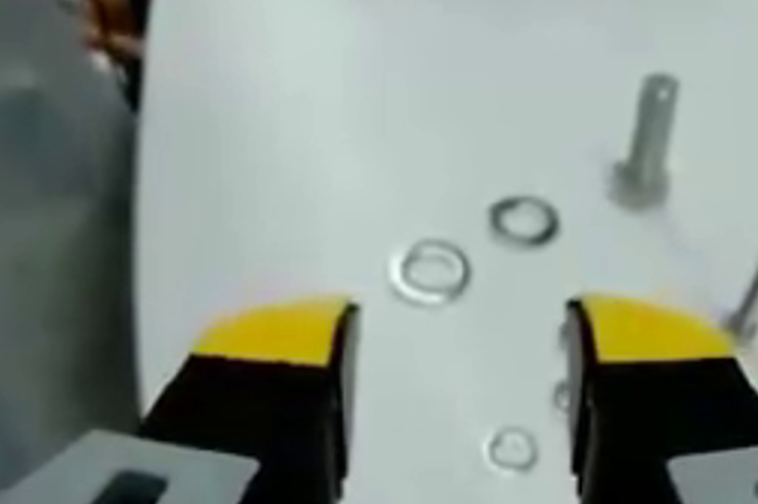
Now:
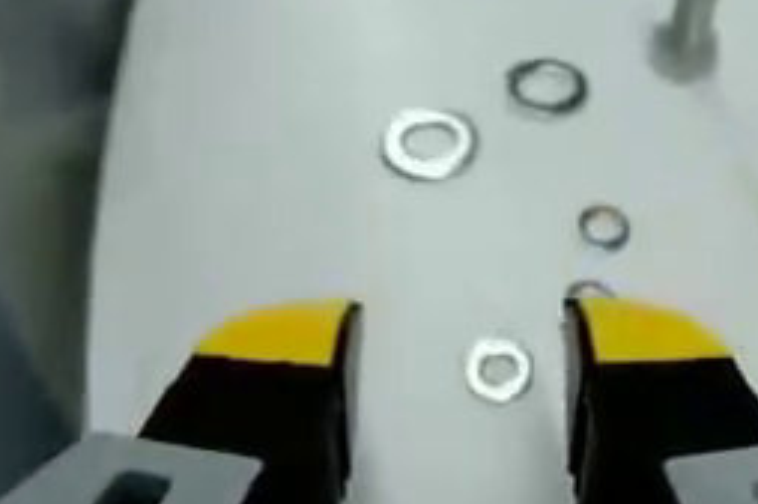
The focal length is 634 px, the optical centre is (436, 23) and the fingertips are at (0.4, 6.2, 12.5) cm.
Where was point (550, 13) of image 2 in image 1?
[521, 153]
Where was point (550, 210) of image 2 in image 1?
[531, 326]
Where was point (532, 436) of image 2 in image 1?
[528, 498]
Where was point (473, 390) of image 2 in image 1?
[480, 467]
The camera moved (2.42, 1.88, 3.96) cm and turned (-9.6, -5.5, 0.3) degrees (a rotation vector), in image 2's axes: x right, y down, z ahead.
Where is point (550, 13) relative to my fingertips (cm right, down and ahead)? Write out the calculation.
In image 1: (521, 153)
Lens distortion: too large to triangulate
Estimated depth ≈ 30.0 cm
Right of the camera = (x - centre x) · depth / focal length = (550 - 436) · 30.0 / 634 = 5.4 cm
Down from the camera = (y - centre y) · depth / focal length = (13 - 23) · 30.0 / 634 = -0.5 cm
From the fingertips = (right, down, depth) - fingertips = (5.4, -0.5, 30.0) - (0.4, 6.2, 12.5) = (5.0, -6.7, 17.5) cm
Would closing now pinch that exact spot? no
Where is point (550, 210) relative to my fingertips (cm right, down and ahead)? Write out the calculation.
In image 1: (531, 326)
Lens distortion: too large to triangulate
Estimated depth ≈ 20.3 cm
Right of the camera ≈ 3.8 cm
Down from the camera ≈ 6.2 cm
From the fingertips = (right, down, depth) - fingertips = (3.8, 6.2, 20.3) - (0.4, 6.2, 12.5) = (3.4, 0.0, 7.8) cm
Would closing now pinch that exact spot? no
